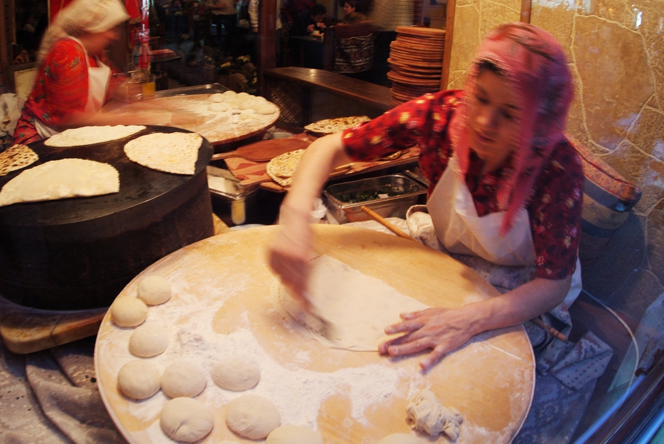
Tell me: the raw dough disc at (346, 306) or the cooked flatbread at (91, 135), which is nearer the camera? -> The raw dough disc.
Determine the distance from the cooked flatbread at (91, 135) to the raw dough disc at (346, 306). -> 77.9 cm.
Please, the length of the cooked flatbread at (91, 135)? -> 24.8 cm.
